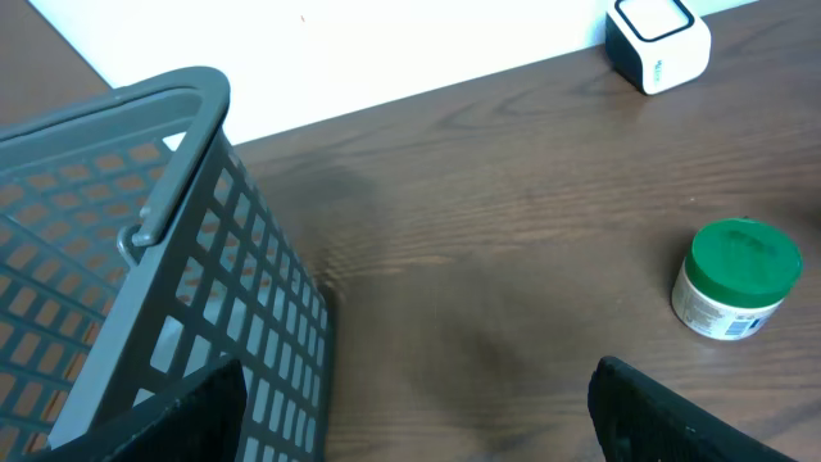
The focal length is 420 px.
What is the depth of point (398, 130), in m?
0.658
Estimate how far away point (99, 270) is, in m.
0.431
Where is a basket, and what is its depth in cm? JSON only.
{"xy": [155, 280], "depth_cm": 18.1}
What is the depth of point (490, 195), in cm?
51.9
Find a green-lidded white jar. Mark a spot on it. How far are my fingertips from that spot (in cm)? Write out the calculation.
Where the fingertips would meet: pixel (409, 378), depth ≈ 9.5 cm
Green-lidded white jar: pixel (739, 273), depth ≈ 29.4 cm
Ahead = object depth − fingertip depth = 29.4 − 9.5 = 19.9 cm
Right of the fingertips ≈ 23.3 cm
Down from the fingertips ≈ -0.3 cm
Distance = √(ahead² + right² + down²) = √(19.9² + 23.3² + (-0.3)²) = 30.6 cm
